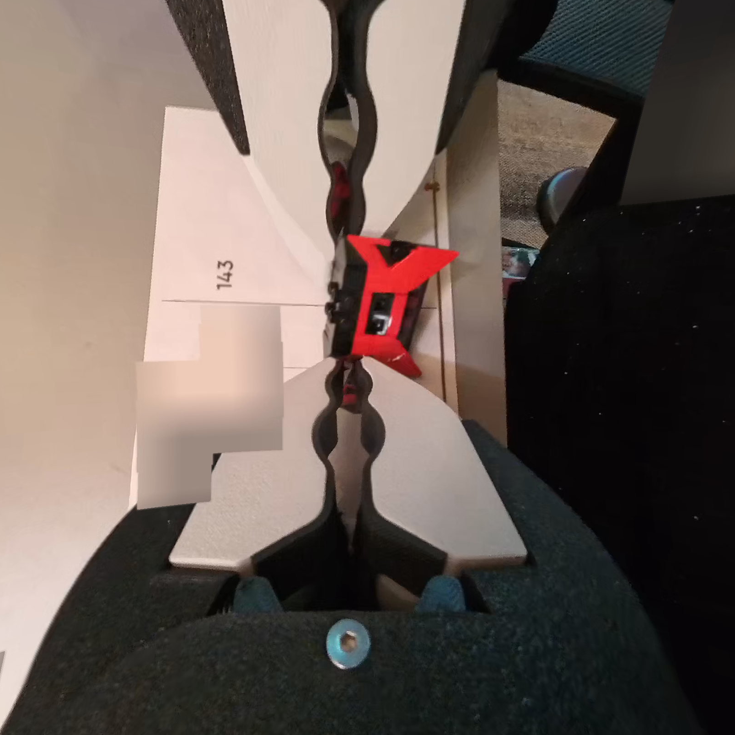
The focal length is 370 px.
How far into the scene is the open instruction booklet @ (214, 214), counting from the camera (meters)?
~0.159 meters
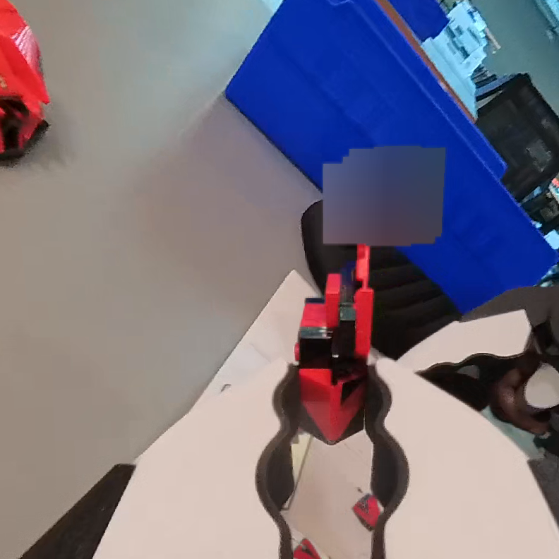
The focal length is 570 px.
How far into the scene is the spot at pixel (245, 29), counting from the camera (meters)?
~0.626 meters
